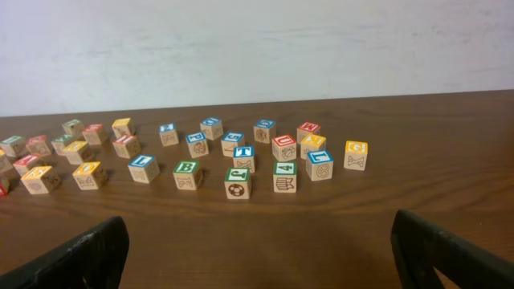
<question>The gripper is over the yellow-faced cube near [40, 180] and must go to the block near [238, 183]. Which way across the image should it move, right or left?
A) left
B) right</question>
<answer>B</answer>
<question>Would the yellow-faced cube near [40, 180] survive a crop that discards the left half of the image?
A) yes
B) no</question>
<answer>B</answer>
